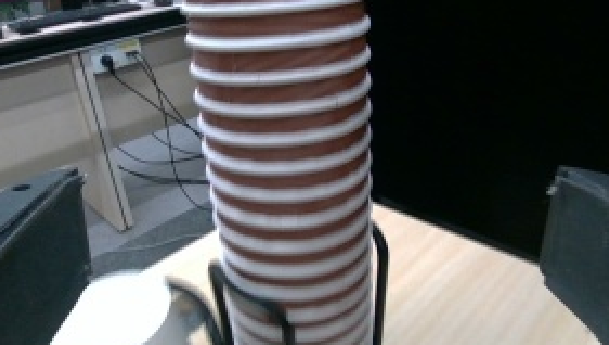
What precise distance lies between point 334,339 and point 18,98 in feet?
4.53

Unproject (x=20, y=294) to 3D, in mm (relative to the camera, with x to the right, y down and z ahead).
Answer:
(-42, 18, 68)

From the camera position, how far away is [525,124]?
46.2cm

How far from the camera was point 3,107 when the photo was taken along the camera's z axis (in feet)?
4.23

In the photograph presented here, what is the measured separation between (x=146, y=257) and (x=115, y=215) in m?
0.24

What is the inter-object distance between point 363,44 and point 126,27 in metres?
0.96

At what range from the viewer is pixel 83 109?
4.725 feet

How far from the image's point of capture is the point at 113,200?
163.1cm

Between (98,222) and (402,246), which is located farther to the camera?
(98,222)

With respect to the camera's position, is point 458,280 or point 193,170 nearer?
point 458,280

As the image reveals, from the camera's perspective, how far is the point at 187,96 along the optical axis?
65.40 inches

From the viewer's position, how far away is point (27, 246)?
6.9 cm

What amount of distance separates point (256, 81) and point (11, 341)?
5.58 inches

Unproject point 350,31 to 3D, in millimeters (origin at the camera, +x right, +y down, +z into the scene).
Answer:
(19, -59, 195)

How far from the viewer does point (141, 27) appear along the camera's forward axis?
1.05 metres

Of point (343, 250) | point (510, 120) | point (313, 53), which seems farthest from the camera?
point (510, 120)

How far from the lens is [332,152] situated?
0.702 ft

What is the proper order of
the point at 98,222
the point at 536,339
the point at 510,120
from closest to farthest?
the point at 536,339 < the point at 510,120 < the point at 98,222

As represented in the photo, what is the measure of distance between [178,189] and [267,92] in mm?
1809

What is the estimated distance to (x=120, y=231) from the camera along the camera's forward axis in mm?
1696

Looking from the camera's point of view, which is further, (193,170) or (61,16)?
(193,170)

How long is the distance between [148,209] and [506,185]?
5.081 feet

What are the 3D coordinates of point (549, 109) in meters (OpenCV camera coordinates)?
(0.224, -0.058, 0.441)
